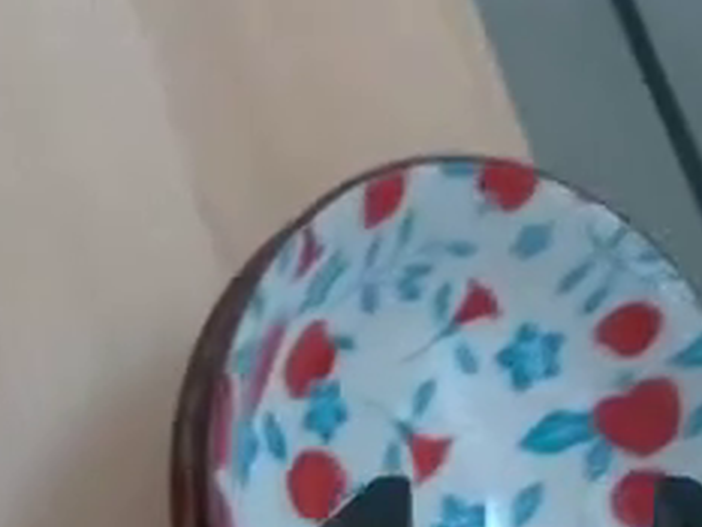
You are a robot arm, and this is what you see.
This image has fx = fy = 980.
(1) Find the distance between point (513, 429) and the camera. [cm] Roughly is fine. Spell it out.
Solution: twenty-one centimetres
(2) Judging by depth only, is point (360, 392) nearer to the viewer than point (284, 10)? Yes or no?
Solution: yes
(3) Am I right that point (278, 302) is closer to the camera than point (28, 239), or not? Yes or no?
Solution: yes
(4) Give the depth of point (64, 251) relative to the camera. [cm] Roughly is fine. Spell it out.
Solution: twenty-one centimetres
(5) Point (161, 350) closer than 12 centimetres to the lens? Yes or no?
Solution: no
